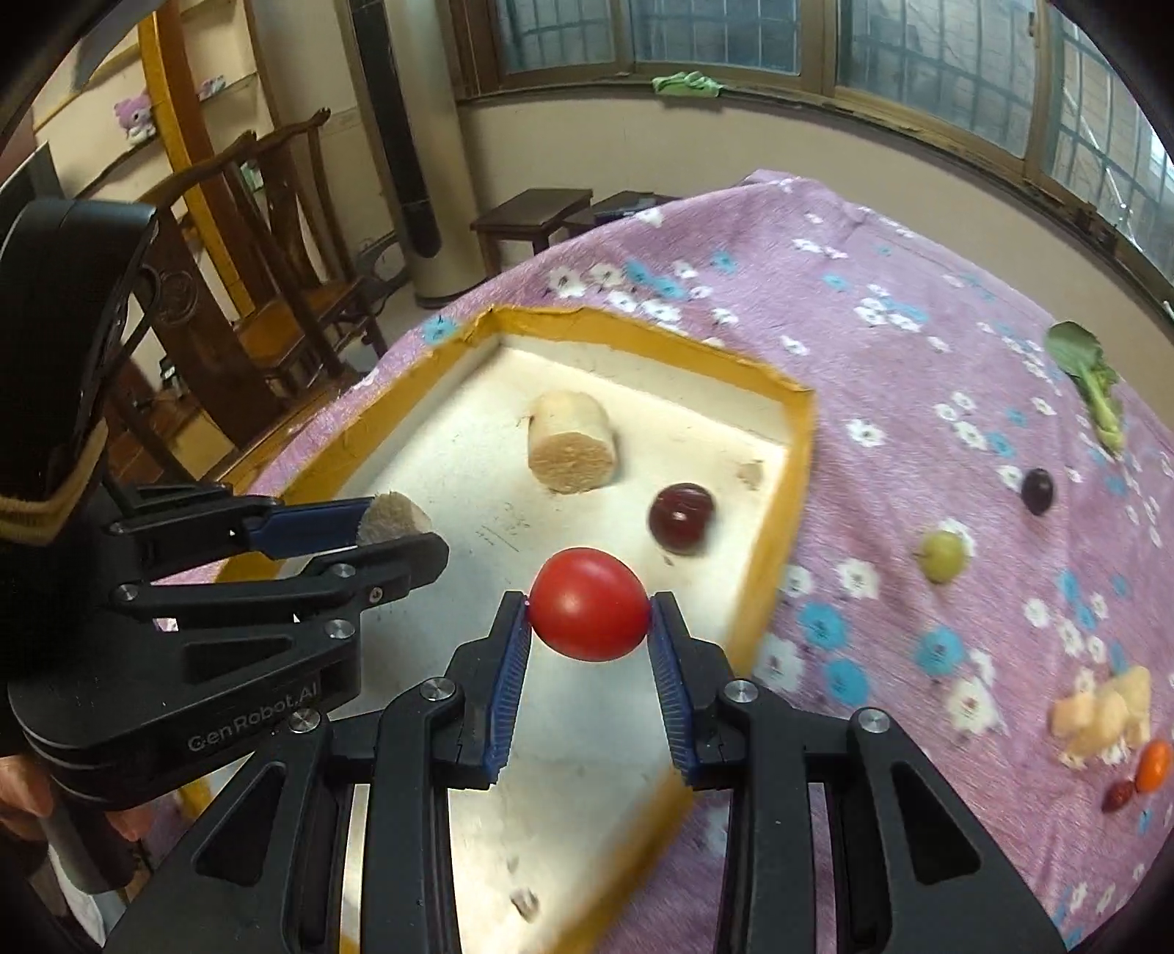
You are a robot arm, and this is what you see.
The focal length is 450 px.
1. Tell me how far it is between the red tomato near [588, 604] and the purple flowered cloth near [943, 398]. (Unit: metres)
0.287 meters.
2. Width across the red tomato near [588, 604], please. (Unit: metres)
0.031 meters.
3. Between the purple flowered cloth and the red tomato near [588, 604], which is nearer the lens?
The red tomato.
